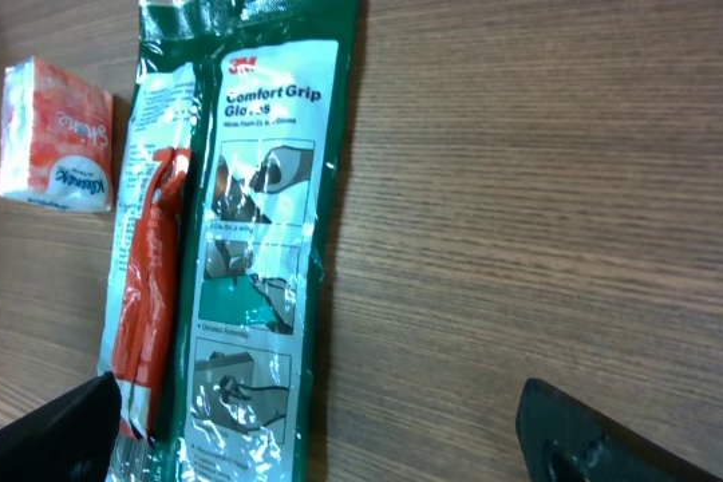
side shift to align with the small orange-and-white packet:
Left by 14.1cm.
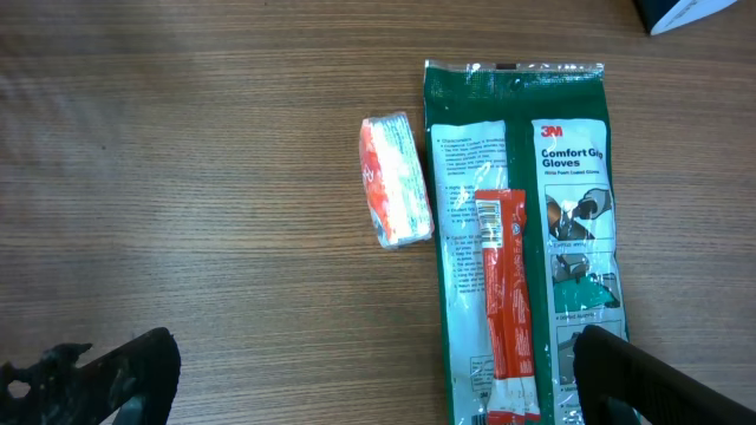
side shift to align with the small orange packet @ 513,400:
Right by 8.4cm.
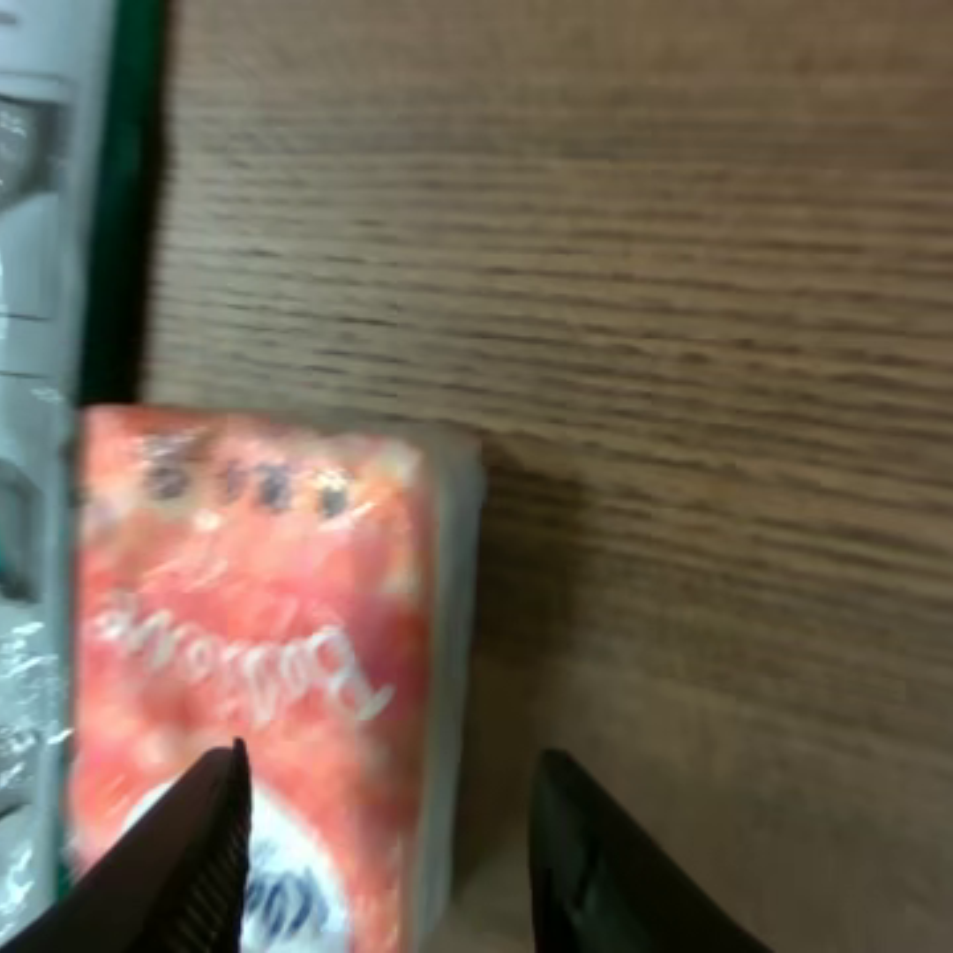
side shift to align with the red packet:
Left by 1.4cm.
